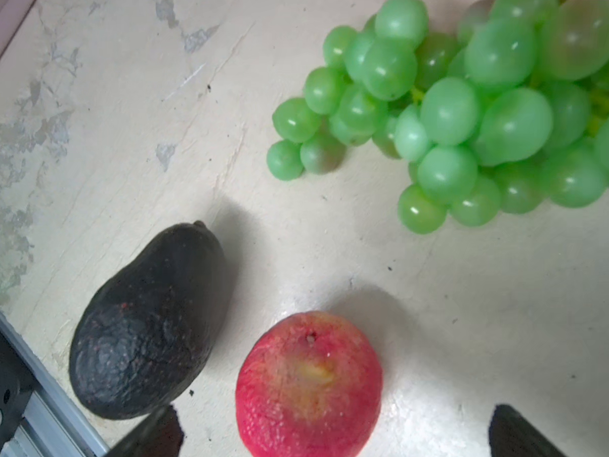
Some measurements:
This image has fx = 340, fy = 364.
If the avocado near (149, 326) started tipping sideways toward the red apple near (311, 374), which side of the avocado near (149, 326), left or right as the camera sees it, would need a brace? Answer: Right
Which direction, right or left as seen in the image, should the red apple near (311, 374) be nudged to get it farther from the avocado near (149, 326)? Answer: Right
